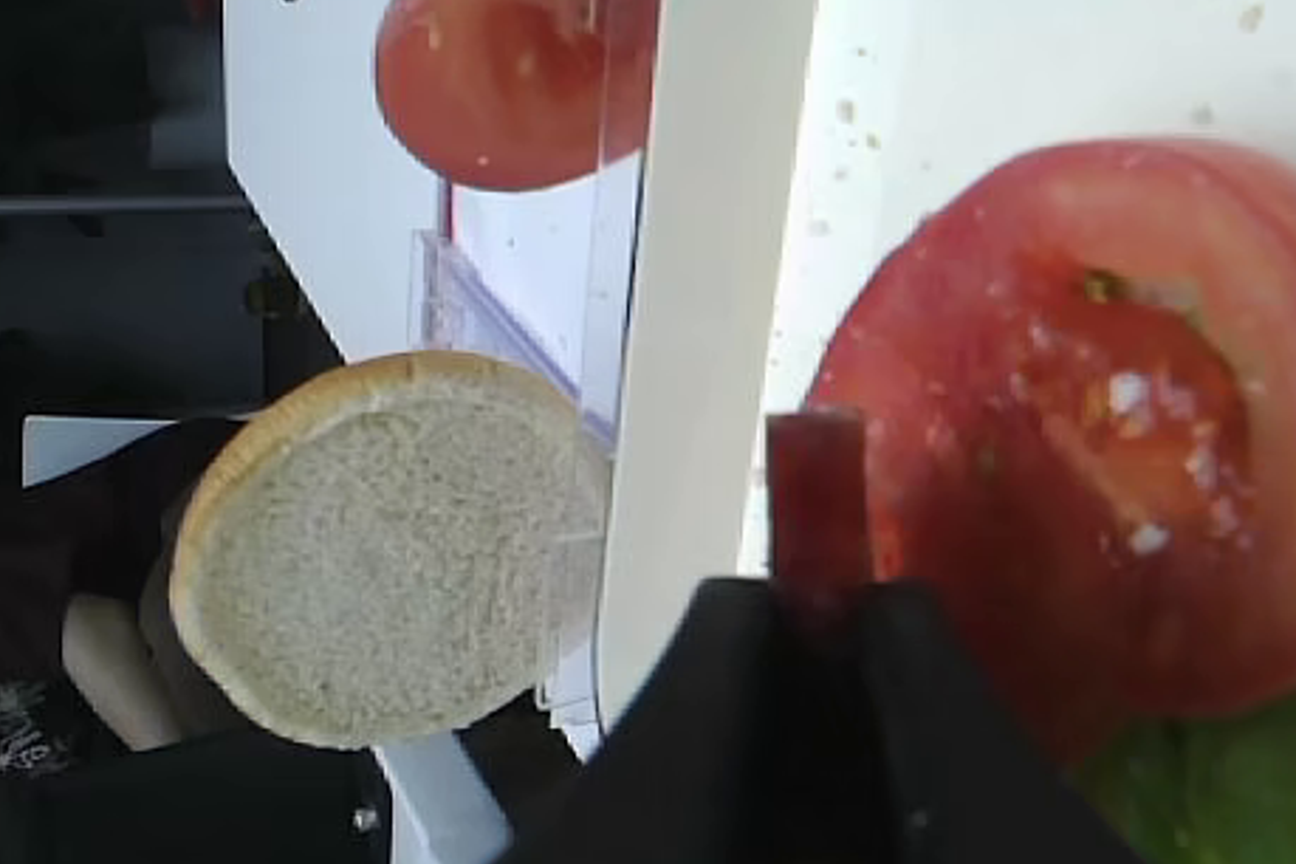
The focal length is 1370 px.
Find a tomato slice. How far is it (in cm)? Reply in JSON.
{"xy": [1142, 376], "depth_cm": 13.1}
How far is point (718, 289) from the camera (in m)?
0.24
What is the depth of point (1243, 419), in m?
0.12
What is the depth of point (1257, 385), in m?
0.12
